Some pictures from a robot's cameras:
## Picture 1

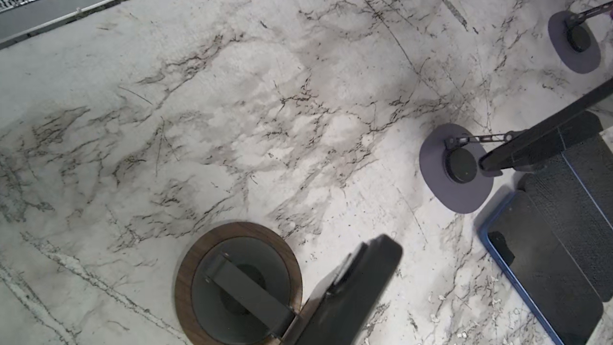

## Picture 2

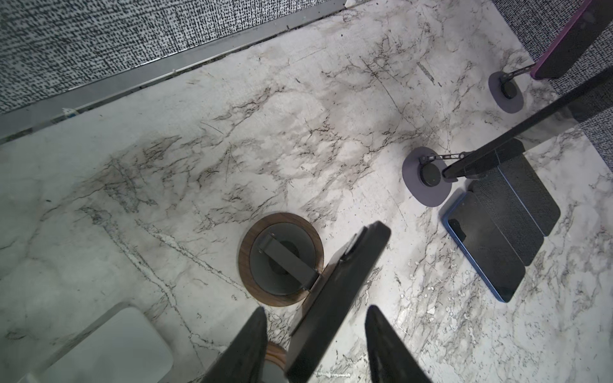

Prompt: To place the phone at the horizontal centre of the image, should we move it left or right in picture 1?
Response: left

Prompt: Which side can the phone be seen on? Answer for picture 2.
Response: right

